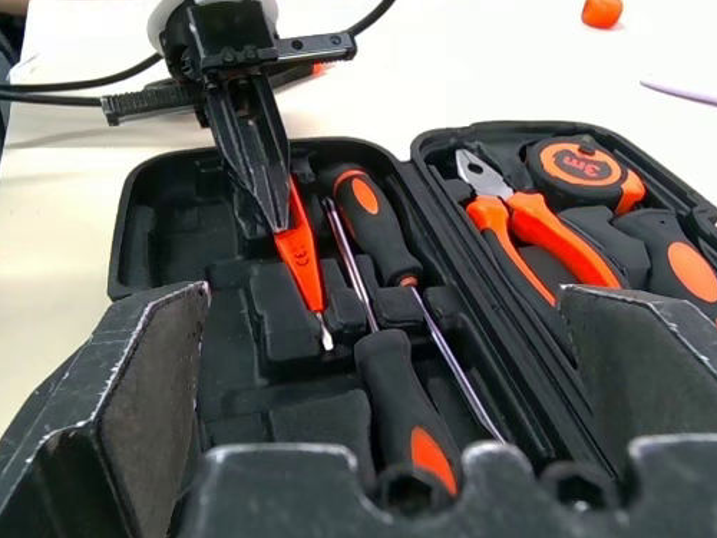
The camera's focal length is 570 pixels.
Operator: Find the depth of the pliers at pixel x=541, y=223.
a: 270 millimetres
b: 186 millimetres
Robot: a: 270 millimetres
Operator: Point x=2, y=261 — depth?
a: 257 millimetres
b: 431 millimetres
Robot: a: 257 millimetres
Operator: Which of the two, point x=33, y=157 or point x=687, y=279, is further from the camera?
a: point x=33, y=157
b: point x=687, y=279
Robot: a: point x=33, y=157
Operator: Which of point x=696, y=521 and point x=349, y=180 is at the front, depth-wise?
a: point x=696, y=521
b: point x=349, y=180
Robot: a: point x=696, y=521
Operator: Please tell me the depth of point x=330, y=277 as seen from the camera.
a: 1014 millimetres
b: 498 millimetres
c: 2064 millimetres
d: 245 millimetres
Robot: d: 245 millimetres
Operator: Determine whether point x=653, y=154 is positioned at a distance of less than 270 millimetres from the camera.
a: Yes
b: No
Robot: b: No
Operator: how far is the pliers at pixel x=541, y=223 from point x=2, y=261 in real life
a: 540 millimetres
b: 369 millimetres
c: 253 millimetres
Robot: c: 253 millimetres
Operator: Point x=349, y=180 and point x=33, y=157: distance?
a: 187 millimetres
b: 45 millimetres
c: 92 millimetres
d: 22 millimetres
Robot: a: 187 millimetres
